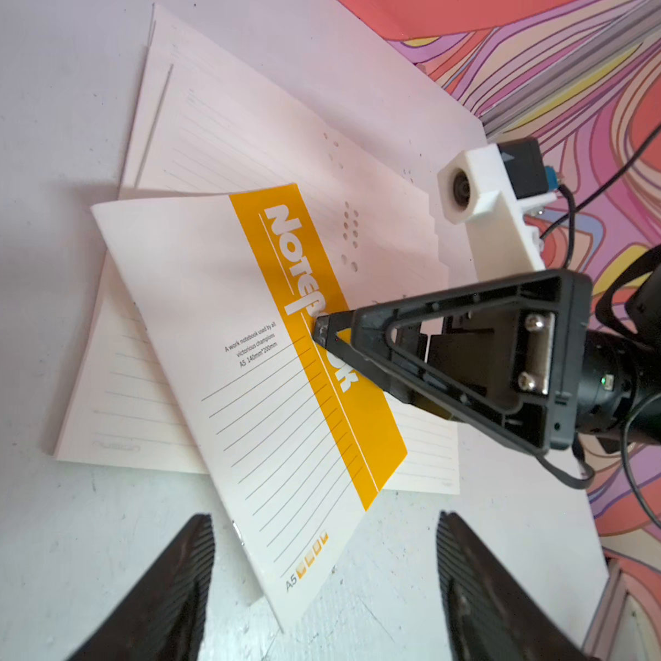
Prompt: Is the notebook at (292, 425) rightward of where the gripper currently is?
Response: no

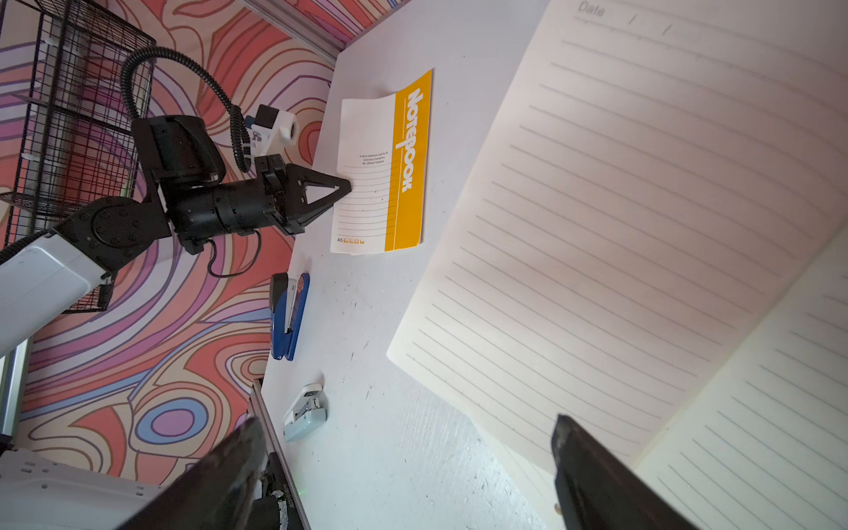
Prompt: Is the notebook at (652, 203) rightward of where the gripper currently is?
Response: yes

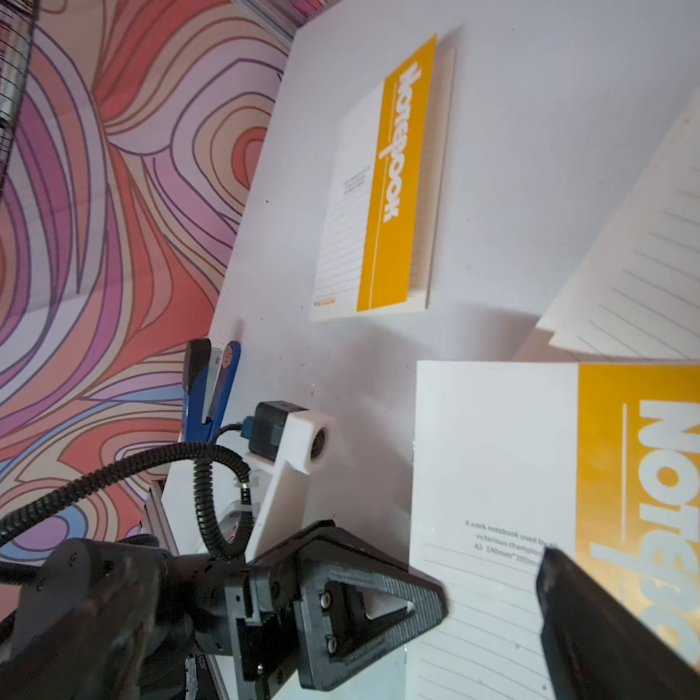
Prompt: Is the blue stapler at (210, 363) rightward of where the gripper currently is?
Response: no

